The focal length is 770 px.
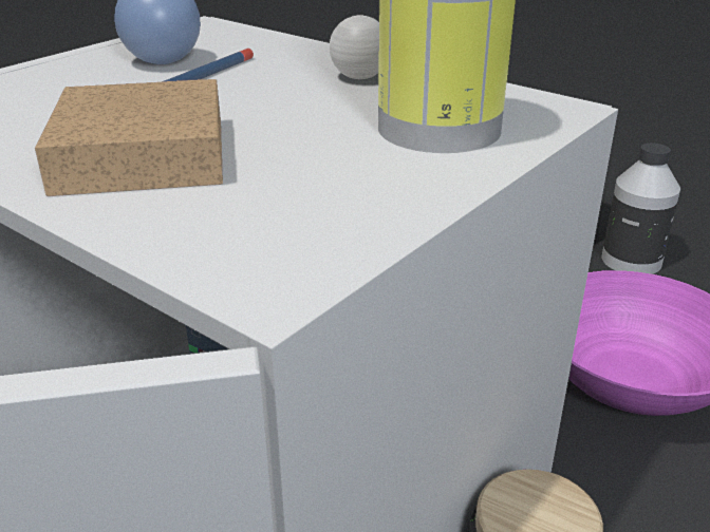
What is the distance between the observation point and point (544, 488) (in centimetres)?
46.9

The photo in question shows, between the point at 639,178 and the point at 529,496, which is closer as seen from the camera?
the point at 529,496

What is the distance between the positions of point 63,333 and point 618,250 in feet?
1.930

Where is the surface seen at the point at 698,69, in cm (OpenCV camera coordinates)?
(67.8, -38.9, 151.6)

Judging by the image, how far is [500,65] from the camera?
390 millimetres

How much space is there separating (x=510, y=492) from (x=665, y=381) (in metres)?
0.307

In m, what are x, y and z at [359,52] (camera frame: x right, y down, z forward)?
(0.003, -0.133, 0.480)

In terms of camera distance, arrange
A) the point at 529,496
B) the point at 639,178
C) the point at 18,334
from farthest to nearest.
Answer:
the point at 639,178
the point at 18,334
the point at 529,496

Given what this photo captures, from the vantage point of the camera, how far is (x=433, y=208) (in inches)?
13.71

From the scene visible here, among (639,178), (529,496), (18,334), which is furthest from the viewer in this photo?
(639,178)

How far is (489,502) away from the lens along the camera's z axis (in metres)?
0.459

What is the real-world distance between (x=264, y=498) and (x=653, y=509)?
0.412 metres

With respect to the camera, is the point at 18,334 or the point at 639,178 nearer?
the point at 18,334

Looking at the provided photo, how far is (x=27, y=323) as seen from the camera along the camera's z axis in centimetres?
59.8

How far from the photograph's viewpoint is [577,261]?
0.490 meters

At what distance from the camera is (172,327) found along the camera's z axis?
727 millimetres

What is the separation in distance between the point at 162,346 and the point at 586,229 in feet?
1.373

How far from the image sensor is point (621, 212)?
0.844m

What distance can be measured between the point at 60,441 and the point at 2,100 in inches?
11.74

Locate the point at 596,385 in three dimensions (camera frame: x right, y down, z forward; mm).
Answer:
(198, 98, 630)

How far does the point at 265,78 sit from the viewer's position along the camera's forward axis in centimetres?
50.8

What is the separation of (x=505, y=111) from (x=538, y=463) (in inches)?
10.76
